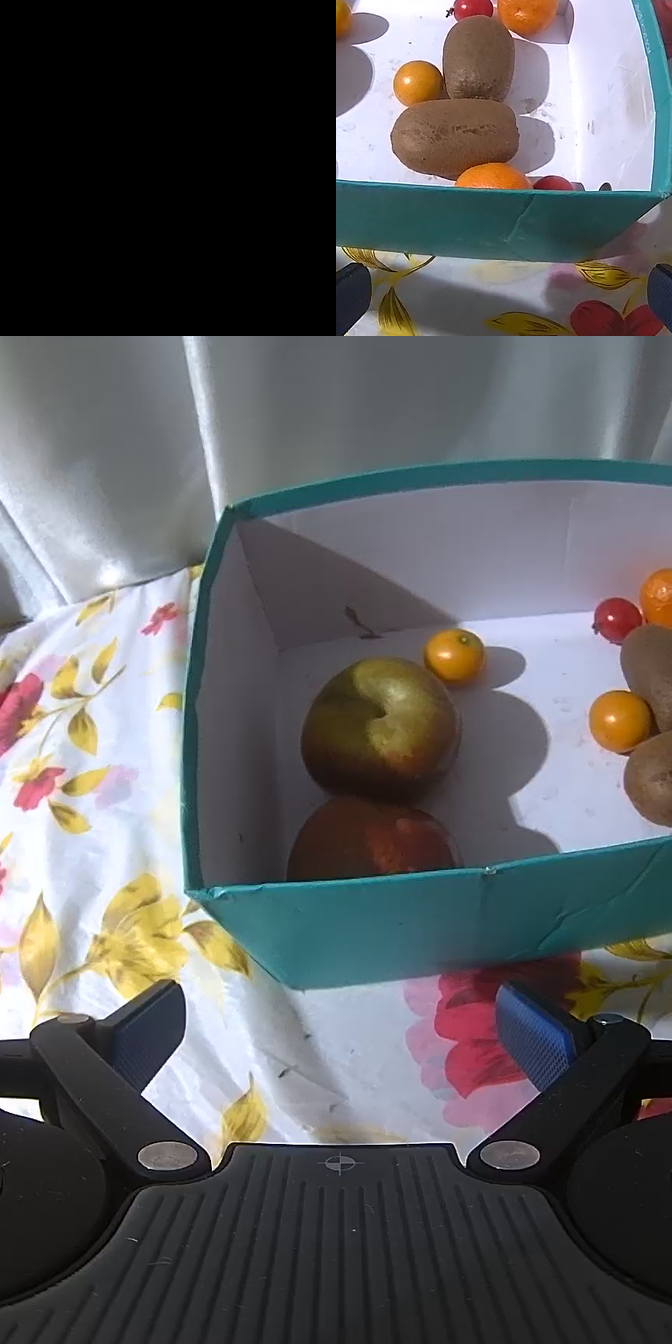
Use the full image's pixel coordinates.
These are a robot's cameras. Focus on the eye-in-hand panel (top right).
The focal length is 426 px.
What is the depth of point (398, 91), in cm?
26.2
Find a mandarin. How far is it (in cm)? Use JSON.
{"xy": [528, 4], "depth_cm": 28.9}
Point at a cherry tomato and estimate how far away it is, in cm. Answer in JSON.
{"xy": [474, 4], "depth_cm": 29.6}
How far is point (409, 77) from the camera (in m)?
0.26
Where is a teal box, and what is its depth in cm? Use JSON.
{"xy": [400, 214], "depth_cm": 16.5}
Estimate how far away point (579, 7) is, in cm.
30.5
